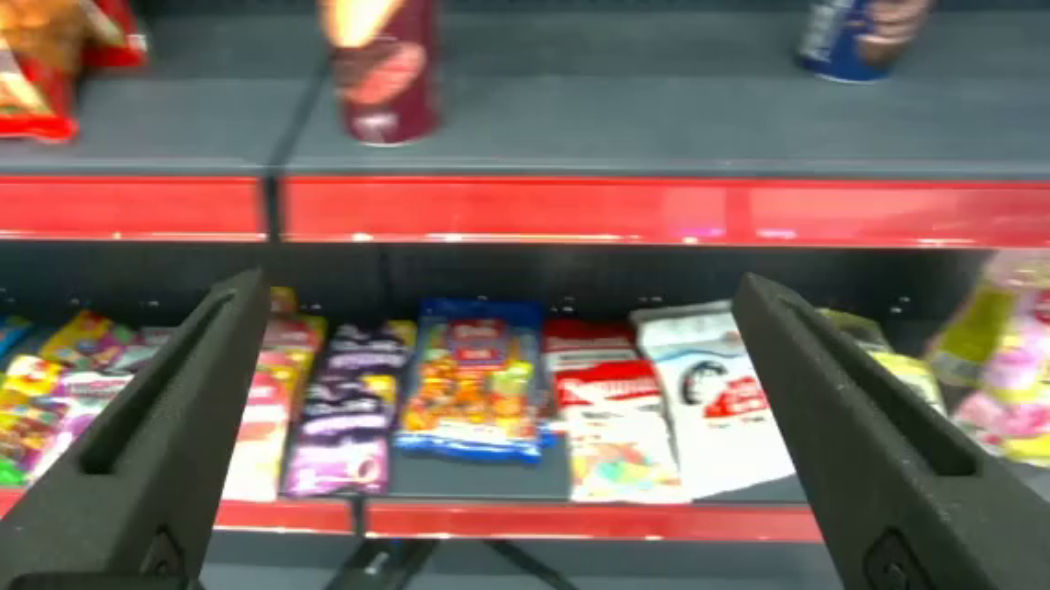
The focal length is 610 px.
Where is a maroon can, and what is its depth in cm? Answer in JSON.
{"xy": [377, 8], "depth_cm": 34.0}
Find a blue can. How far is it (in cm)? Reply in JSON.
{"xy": [868, 17], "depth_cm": 43.0}
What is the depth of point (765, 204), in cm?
36.6
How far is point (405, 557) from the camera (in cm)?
98.5
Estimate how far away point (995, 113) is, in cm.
41.6
